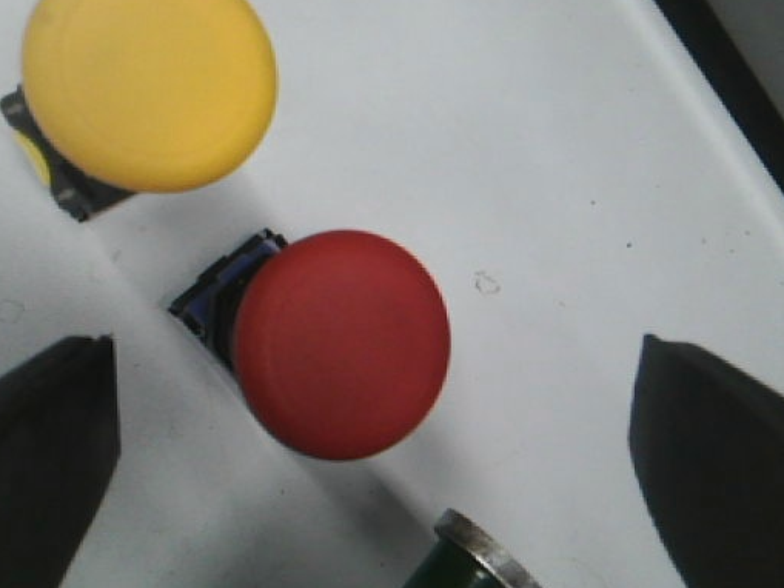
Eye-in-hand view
Prompt: how wide would u say the red button seen at [341, 334] is
Options: 3.8 centimetres | 1.8 centimetres
Response: 3.8 centimetres

